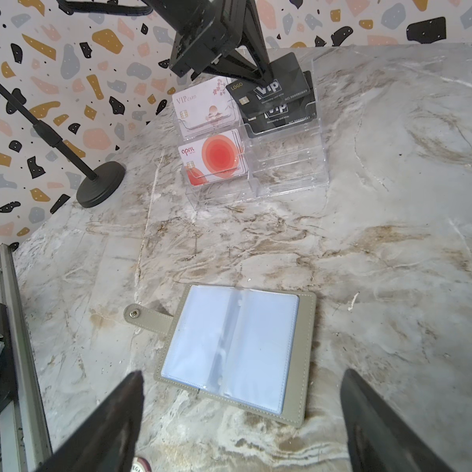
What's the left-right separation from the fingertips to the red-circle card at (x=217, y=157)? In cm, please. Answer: 3.7cm left
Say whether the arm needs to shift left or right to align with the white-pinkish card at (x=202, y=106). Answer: left
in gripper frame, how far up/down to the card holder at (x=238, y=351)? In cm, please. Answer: 12.0cm down
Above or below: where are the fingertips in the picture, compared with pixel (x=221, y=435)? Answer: above
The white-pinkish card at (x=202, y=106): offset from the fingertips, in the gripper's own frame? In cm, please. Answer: 5.8cm left, 7.2cm up, 33.8cm forward
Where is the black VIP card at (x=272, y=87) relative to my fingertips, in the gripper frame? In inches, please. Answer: 1.2in right, 3.6in up, 10.9in forward
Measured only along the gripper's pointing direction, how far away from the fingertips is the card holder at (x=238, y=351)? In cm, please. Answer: 11.9cm
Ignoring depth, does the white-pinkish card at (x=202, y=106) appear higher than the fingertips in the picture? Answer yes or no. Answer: yes
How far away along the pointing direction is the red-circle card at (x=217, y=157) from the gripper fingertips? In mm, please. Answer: 307mm
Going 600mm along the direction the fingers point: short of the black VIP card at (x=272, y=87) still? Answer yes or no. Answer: no
